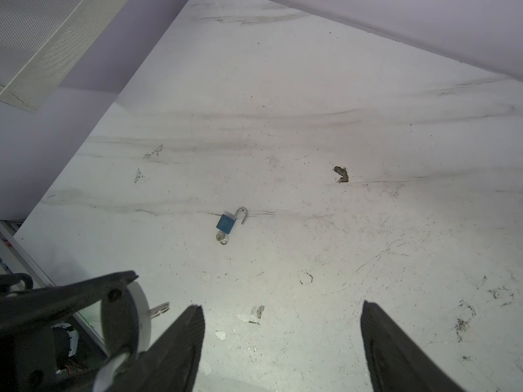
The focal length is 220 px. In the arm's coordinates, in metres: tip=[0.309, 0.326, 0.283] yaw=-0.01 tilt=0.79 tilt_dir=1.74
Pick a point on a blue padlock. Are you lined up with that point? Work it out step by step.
Blue padlock: pixel (226, 223)
Spot straight below the gripper: (307, 279)
Gap right in the picture: about -0.132 m
Gap up in the picture: about 0.083 m
Picture right, in the arm's axes = (cos(yaw), sin(yaw)) = (cos(-0.01), sin(-0.01)) = (1.000, -0.010)
Picture up, in the arm's axes = (-sin(yaw), cos(yaw)) = (0.010, 1.000)
Move = gap right * picture right + gap up * picture up = -0.132 * (1.000, -0.010) + 0.083 * (0.010, 1.000) = (-0.131, 0.084) m
Goal = tip + move = (0.309, 0.326) + (-0.131, 0.084) = (0.178, 0.410) m
Length of the move = sqrt((-0.131)^2 + 0.084^2) = 0.156 m
Lined up (within 0.02 m)? 0.156 >= 0.02, so no
